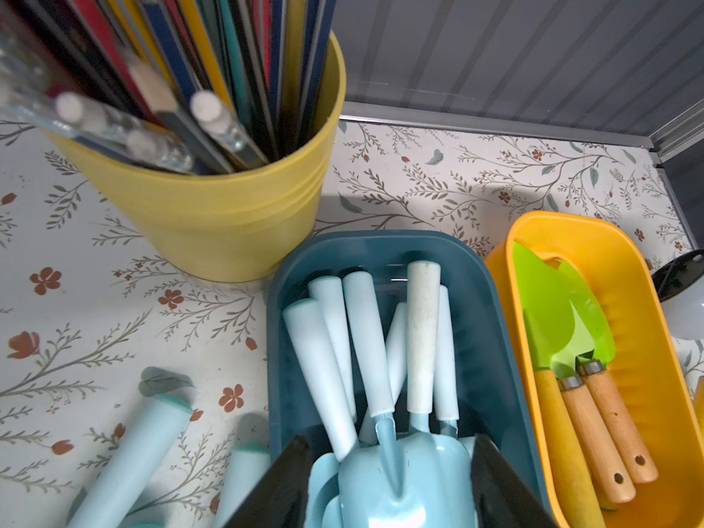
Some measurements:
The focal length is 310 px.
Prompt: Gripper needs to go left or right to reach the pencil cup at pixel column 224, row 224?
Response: left

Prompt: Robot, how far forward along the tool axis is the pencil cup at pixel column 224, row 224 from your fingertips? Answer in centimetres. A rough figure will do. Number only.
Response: 6

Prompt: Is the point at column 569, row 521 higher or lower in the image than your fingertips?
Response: lower

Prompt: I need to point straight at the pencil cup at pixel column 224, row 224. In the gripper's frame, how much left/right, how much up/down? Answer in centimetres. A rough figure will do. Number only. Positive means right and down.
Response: (-7, -5)

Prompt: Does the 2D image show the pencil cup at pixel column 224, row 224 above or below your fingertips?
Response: above

